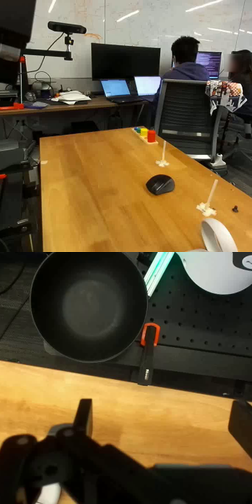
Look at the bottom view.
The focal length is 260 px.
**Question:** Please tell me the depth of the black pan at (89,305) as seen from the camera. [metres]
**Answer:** 0.489 metres

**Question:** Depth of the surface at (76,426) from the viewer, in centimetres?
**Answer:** 12.2 centimetres

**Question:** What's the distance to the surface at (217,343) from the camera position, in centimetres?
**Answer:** 52.7 centimetres

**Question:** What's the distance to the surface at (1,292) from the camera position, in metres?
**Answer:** 1.374 metres

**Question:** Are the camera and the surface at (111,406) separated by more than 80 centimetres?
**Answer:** no

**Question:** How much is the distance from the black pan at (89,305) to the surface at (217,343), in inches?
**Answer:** 10.4 inches

